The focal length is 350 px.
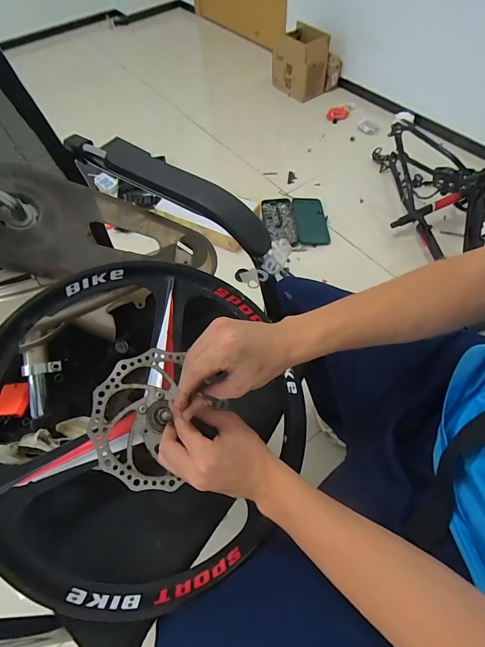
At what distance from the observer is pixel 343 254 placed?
1256 millimetres

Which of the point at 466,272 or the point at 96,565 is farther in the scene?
the point at 96,565

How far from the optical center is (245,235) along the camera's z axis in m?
0.462

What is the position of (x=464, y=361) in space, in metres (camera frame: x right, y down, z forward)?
(0.290, 0.050, 0.452)

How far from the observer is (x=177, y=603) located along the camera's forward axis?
15.26 inches

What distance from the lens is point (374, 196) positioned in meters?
1.433

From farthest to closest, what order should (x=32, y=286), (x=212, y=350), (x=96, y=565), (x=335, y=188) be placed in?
(x=335, y=188) > (x=32, y=286) > (x=96, y=565) > (x=212, y=350)

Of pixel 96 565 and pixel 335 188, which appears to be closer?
pixel 96 565

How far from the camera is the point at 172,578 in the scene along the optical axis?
15.80 inches

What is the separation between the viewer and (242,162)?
1.560 metres

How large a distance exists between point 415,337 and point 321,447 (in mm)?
630

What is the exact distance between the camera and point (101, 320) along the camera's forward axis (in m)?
0.504

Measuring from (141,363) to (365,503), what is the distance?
12.66 inches

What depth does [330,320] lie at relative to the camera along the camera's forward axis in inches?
14.04

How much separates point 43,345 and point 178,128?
5.813 feet

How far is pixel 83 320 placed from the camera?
500mm

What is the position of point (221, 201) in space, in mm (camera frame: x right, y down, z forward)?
(-28, -162, 457)

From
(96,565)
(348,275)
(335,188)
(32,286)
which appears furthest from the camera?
(335,188)

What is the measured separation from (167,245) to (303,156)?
1.279 metres

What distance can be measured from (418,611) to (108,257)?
0.502m

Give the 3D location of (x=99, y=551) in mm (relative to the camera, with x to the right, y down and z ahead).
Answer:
(-163, 260, 394)

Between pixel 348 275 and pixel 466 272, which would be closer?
pixel 466 272

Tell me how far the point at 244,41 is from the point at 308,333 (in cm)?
253.5
